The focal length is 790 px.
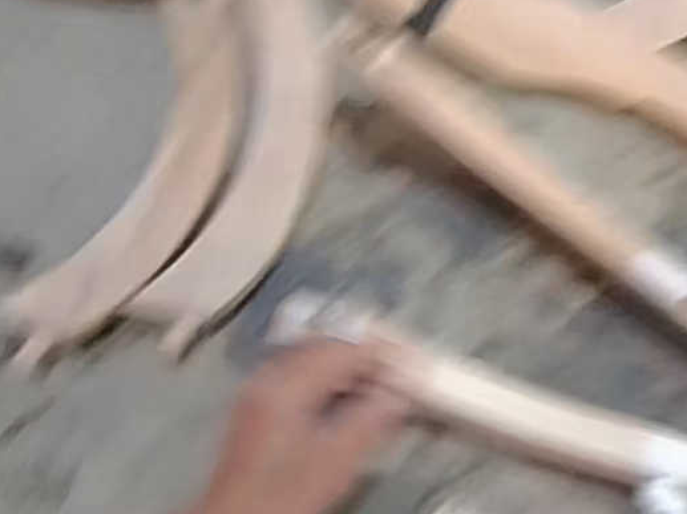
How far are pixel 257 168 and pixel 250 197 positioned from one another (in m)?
0.025

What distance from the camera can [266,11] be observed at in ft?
2.096

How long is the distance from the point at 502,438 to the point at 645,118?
11.54 inches

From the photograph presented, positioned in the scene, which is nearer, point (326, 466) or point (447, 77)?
point (326, 466)

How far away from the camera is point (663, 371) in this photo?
0.650 metres

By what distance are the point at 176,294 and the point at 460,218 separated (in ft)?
0.784

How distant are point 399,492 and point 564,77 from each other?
36.4cm

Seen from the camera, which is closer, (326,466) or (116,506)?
(326,466)

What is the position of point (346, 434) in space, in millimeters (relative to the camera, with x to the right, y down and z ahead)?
(3, 92, 431)

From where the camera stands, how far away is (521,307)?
0.653m

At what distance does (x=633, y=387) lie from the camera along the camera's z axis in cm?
65.2

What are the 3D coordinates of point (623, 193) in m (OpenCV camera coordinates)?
(0.242, -0.055, 0.663)

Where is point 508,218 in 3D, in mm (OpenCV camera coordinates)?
(140, -34, 661)

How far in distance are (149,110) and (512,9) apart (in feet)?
1.054

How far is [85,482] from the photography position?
66.1cm

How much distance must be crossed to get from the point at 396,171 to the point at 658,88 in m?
0.234

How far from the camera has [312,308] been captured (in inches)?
20.69

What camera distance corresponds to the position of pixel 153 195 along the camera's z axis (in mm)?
653

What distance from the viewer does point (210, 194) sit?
647 mm

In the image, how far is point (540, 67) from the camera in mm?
644
